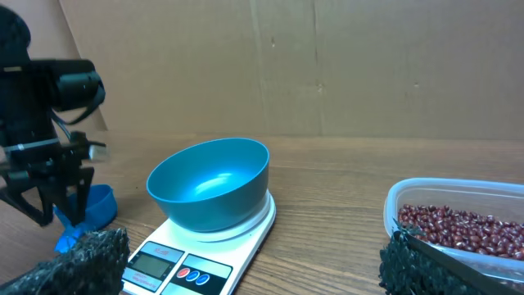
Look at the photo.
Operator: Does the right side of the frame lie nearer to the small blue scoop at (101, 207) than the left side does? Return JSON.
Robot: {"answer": "no"}
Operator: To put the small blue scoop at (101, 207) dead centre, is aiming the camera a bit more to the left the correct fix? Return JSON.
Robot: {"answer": "yes"}
